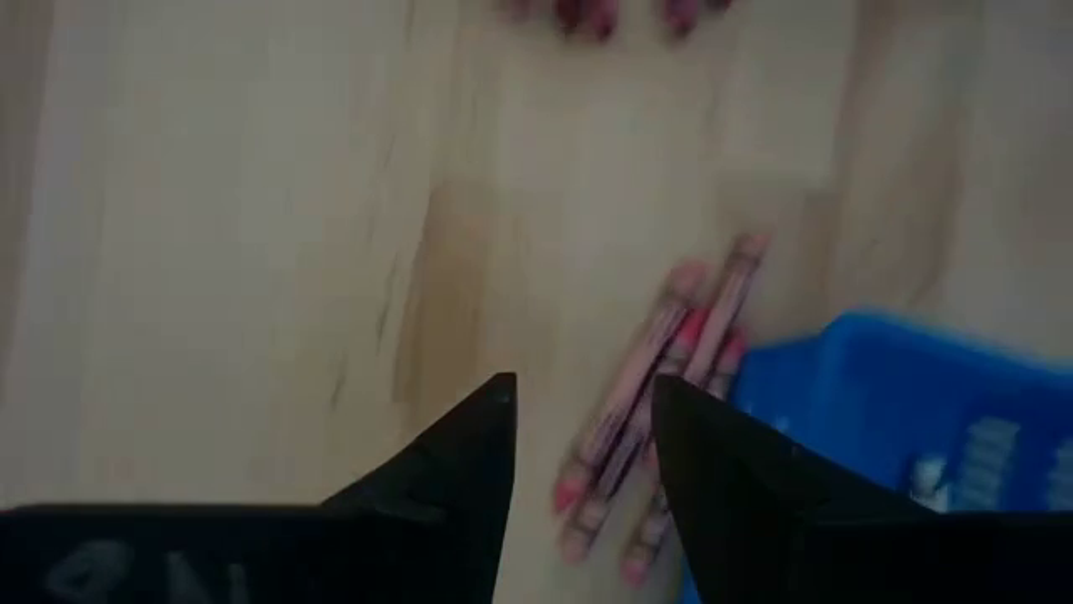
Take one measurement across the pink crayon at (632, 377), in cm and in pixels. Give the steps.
Real size ~ 9.4 cm
Opposite edges: (558, 512), (695, 263)
Apparent size = sqrt((695 - 558)**2 + (512 - 263)**2) = 284 px
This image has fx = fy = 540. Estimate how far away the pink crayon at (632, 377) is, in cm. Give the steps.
Distance from the camera = focal length * real size / apparent size = 540 * 9.4 / 284 = 17.9 cm
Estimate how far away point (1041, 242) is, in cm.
20.2
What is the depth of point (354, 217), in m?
0.164
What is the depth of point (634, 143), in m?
0.176
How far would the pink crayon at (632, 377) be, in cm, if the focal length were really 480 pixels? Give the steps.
Distance from the camera = focal length * real size / apparent size = 480 * 9.4 / 284 = 15.9 cm
